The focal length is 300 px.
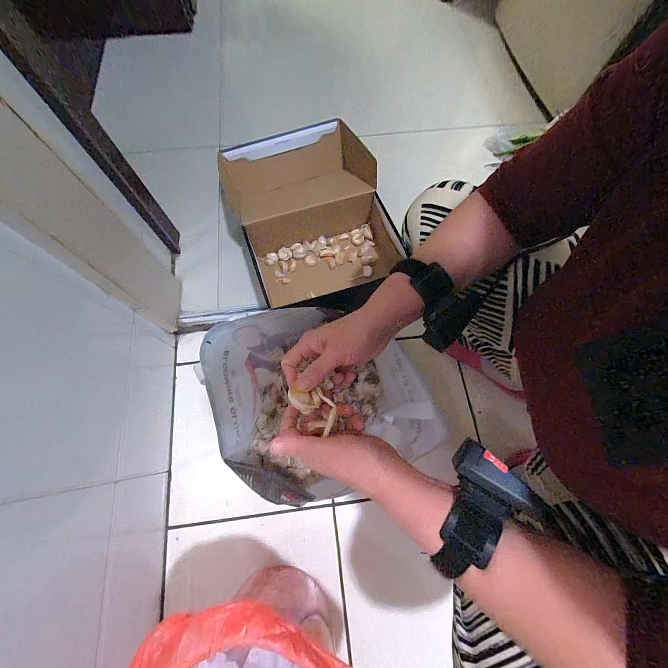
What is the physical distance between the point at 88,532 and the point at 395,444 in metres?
0.564

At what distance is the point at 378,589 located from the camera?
50.5cm

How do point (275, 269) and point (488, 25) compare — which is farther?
point (488, 25)

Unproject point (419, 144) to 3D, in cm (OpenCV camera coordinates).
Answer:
(24.3, -53.9, 84.9)

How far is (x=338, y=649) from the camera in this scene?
0.461 metres

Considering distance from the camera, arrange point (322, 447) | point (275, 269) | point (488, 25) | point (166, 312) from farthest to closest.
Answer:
point (488, 25)
point (275, 269)
point (166, 312)
point (322, 447)

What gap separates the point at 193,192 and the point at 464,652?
841 mm

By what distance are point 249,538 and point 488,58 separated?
5.007 feet

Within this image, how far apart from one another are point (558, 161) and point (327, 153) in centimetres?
55.0

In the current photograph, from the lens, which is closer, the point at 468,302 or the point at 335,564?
the point at 468,302

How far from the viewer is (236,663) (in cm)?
31.3

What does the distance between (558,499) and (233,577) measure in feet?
1.657

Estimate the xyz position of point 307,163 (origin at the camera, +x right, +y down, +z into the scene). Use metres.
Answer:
(-0.063, -0.411, 0.718)

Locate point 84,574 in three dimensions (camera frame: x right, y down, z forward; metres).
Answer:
(-0.420, 0.405, 0.501)

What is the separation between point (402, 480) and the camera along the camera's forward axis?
24.9cm

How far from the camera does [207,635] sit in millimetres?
294

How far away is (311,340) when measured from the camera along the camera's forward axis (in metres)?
0.311

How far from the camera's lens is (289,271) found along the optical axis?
2.150 ft

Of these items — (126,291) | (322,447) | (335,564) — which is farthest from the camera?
(335,564)

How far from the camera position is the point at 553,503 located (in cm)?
30.2

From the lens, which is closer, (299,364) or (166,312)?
(299,364)

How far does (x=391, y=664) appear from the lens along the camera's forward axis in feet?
1.560

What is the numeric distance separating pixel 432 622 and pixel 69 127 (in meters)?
0.931
